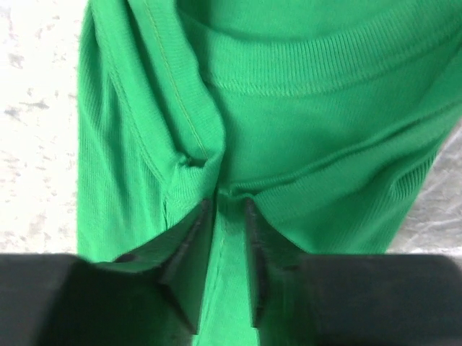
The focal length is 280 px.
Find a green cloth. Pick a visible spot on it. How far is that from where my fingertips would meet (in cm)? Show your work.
Where the fingertips would meet: at (226, 206), depth: about 14.9 cm
Green cloth: at (315, 108), depth: about 13.2 cm
Forward = object depth - fingertip depth = 13.2 - 14.9 = -1.7 cm
Right of the fingertips: about 4.2 cm
Down from the fingertips: about -4.8 cm
Total distance = sqrt(forward^2 + right^2 + down^2) = sqrt((-1.7)^2 + 4.2^2 + (-4.8)^2) = 6.6 cm
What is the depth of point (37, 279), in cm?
3.2
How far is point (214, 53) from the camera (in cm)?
13.3
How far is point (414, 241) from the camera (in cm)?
14.9
